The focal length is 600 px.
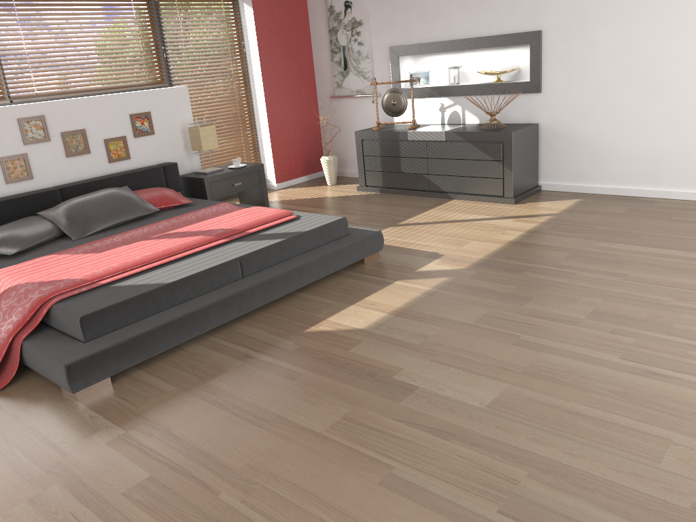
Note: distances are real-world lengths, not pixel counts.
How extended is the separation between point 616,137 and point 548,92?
699 mm

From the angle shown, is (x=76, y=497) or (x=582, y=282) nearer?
(x=76, y=497)

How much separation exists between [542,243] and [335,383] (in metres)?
2.12

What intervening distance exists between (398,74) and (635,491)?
16.6 feet

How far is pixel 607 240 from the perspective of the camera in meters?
3.99

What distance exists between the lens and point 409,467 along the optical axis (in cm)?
199

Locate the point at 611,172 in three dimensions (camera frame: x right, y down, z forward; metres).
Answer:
(2.21, -0.74, 5.06)

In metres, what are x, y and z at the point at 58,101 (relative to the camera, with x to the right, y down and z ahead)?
(-2.26, -1.25, 4.71)

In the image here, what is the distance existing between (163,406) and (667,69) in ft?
14.2

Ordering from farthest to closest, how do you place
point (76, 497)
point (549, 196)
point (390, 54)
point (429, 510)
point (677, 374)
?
1. point (390, 54)
2. point (549, 196)
3. point (677, 374)
4. point (76, 497)
5. point (429, 510)

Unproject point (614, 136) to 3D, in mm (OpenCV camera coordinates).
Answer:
(2189, -1021, 4959)

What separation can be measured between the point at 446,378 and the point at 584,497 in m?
0.81

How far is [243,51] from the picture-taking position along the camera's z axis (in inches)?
249

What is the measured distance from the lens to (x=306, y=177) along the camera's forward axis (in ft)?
22.9

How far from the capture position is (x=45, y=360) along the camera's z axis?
8.73ft

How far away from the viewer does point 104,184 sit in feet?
16.0

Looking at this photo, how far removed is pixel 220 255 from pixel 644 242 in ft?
8.74

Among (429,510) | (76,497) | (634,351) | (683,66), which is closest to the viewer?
(429,510)

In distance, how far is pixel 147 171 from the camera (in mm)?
5165

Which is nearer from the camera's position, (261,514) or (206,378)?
(261,514)

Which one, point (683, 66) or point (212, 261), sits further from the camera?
point (683, 66)

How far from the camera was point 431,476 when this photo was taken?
1940 mm

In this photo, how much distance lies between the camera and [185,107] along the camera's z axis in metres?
5.56
